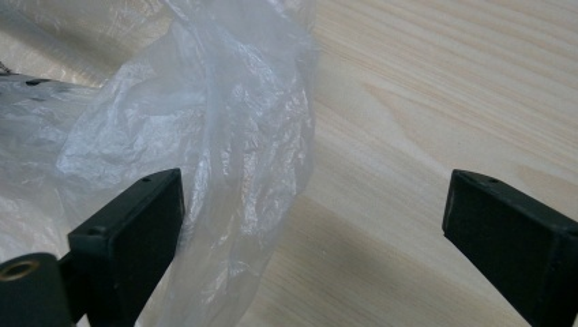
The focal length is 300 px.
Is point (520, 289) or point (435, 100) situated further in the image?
point (435, 100)

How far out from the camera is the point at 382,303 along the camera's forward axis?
0.134m

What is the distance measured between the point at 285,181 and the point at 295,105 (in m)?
0.042

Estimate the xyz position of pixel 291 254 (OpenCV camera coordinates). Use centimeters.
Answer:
(0.1, 4.3, 14.1)

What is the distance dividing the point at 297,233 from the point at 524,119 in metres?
0.133

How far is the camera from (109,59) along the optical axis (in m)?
0.173

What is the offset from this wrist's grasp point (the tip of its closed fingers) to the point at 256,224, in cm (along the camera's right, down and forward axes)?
(-2.3, 2.1, 2.2)

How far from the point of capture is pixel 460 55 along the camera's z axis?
166mm

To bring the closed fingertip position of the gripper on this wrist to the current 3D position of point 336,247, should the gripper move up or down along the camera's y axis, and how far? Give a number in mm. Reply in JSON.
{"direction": "down", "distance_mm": 34}

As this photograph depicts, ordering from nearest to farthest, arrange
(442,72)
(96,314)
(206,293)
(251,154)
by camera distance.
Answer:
1. (96,314)
2. (206,293)
3. (251,154)
4. (442,72)

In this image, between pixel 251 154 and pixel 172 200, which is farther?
pixel 251 154

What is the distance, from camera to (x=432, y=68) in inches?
6.46

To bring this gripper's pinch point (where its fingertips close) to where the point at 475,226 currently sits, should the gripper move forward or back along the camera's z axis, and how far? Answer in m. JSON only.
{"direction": "back", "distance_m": 0.029}

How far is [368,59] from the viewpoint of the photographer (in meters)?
0.167

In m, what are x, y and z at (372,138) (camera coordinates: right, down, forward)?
(0.044, -0.013, 0.155)

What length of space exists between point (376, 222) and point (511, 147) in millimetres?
81

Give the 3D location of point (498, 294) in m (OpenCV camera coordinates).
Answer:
(0.095, 0.060, 0.134)

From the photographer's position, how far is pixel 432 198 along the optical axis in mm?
146

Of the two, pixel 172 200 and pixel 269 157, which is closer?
pixel 172 200

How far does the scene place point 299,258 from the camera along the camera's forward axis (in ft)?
0.461

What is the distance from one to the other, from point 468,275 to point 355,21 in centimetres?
14.8

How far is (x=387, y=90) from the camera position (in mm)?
162

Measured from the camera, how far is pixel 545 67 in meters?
0.162

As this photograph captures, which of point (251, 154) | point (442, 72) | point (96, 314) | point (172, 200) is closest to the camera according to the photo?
point (96, 314)

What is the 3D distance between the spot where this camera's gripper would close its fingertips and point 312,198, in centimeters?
3.7

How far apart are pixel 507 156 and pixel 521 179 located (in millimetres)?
13

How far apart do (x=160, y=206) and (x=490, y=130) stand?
16.1 centimetres
